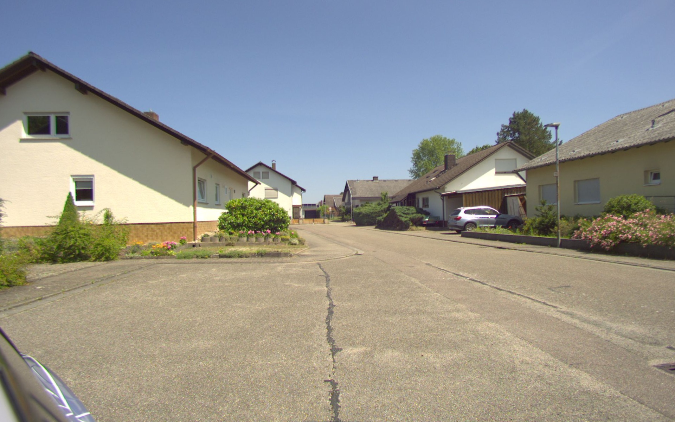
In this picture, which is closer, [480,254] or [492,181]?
[480,254]

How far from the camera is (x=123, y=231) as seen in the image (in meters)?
14.1

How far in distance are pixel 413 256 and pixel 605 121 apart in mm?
19797

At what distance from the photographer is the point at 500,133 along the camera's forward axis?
58.6 metres

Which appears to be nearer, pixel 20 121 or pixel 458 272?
pixel 458 272

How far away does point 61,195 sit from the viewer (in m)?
14.9

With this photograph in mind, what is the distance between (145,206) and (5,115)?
270 inches

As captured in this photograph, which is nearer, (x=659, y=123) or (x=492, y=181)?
(x=659, y=123)

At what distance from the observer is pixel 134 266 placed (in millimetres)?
10681

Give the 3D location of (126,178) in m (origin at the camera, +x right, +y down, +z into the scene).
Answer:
(-8.85, -1.31, 15.11)

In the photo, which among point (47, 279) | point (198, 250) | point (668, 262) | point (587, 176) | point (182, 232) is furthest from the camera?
point (587, 176)

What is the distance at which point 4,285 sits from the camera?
7343 mm

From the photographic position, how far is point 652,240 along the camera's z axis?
10.7 metres

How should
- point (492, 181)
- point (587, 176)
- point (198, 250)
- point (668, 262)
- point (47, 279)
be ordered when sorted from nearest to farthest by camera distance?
point (47, 279)
point (668, 262)
point (198, 250)
point (587, 176)
point (492, 181)

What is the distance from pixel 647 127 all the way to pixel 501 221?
27.6 ft

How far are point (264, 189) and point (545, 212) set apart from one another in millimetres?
42647

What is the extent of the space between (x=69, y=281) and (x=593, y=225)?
1634cm

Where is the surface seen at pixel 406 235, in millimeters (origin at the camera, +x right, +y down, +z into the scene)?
(5128, 1745, 24283)

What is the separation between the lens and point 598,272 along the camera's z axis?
825cm

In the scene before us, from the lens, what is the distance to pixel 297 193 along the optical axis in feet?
196

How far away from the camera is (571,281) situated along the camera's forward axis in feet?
24.0

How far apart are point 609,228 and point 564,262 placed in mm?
3602

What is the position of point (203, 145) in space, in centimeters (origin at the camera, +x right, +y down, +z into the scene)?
(-539, -261, 1464)
